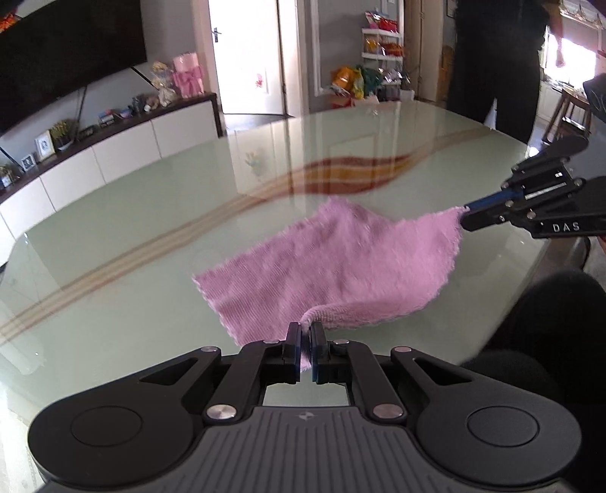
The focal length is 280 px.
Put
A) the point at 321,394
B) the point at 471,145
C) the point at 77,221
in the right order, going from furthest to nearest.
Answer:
the point at 471,145, the point at 77,221, the point at 321,394

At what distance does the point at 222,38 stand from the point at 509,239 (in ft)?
9.901

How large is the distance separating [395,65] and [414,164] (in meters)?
2.573

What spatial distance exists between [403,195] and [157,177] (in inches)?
18.62

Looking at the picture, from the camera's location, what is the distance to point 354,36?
1.931m

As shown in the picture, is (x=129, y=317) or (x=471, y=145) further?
(x=471, y=145)

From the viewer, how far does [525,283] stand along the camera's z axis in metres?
0.270

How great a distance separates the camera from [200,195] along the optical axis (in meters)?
0.440

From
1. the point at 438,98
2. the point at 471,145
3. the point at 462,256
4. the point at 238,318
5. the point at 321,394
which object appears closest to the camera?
the point at 321,394

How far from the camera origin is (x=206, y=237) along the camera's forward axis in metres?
0.357

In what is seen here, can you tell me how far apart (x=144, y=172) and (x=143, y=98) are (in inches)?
56.21

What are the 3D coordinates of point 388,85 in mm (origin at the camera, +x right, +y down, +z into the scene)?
(818, -1723, 2256)

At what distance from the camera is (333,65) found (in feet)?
6.719

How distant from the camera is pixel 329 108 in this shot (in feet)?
7.551

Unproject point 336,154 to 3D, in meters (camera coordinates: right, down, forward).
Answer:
(0.064, -0.216, 0.525)

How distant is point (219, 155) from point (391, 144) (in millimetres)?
376

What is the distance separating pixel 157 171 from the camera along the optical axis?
53.5 centimetres

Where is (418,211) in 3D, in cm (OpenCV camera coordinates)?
(16.5, -7.6, 38.0)

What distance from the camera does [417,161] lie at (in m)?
0.501

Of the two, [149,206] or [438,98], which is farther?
[438,98]

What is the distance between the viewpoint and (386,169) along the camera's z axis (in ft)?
1.559

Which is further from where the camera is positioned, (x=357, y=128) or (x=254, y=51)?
(x=254, y=51)

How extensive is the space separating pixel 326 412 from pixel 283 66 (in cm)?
271.4
